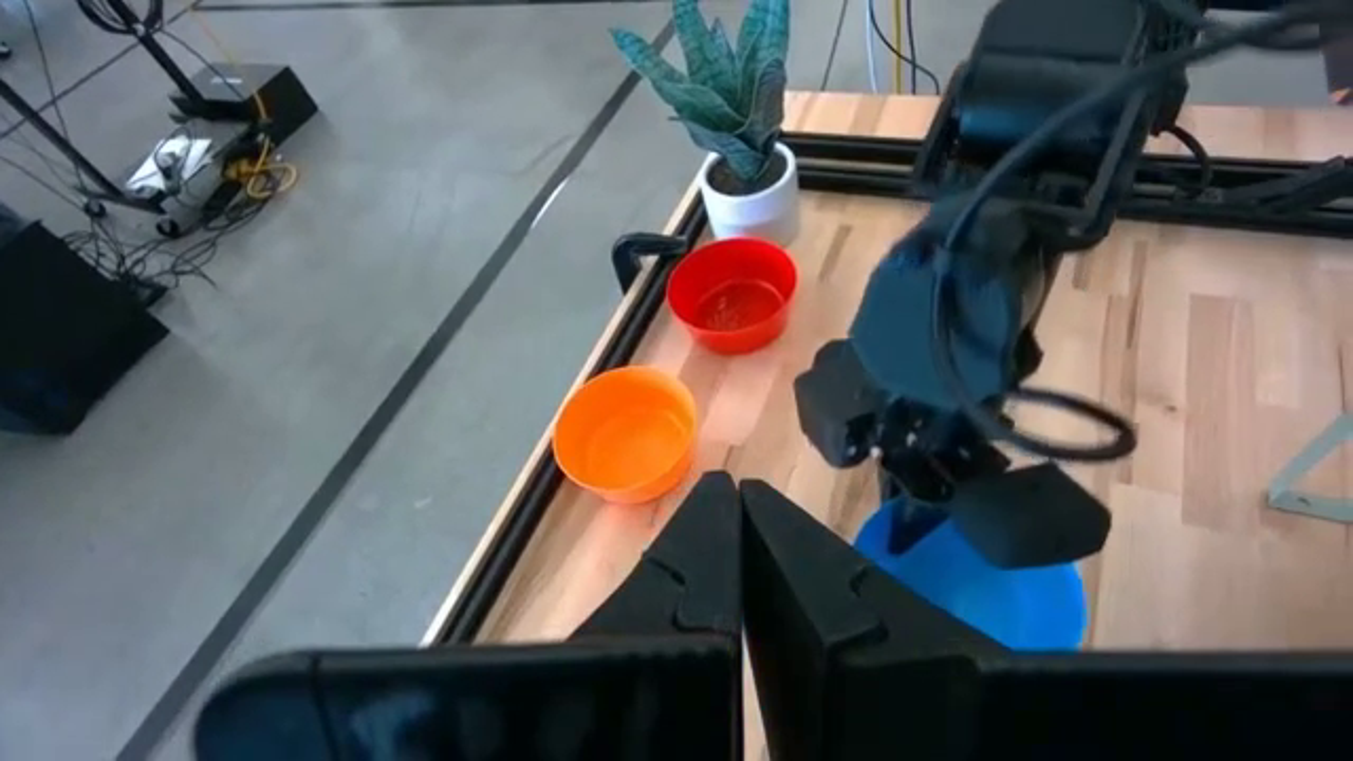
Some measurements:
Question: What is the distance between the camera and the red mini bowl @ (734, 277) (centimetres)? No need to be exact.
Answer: 67

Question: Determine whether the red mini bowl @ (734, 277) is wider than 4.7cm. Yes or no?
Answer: Yes

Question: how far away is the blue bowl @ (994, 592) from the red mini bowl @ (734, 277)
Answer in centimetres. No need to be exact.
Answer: 39

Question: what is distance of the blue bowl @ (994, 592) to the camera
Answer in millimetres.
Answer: 375

